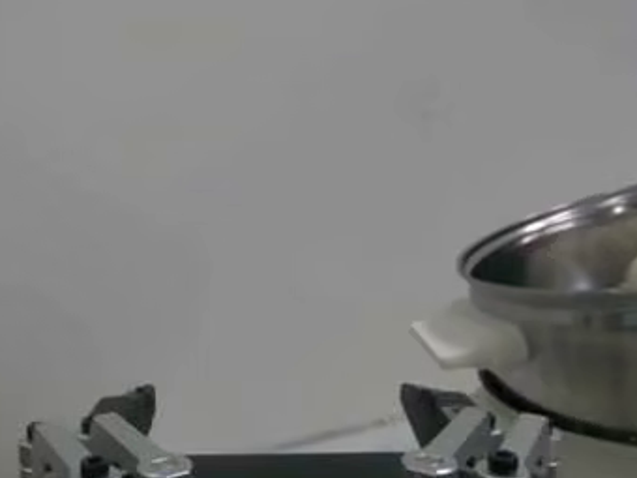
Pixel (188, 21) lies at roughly 653 millimetres from the camera.
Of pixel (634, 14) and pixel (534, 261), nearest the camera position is pixel (534, 261).
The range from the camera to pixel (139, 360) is 697 millimetres.
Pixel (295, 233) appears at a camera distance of 690 millimetres.
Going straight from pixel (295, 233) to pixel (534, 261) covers 282 millimetres.
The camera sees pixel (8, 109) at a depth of 650 millimetres.
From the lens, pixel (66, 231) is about 672 millimetres away.
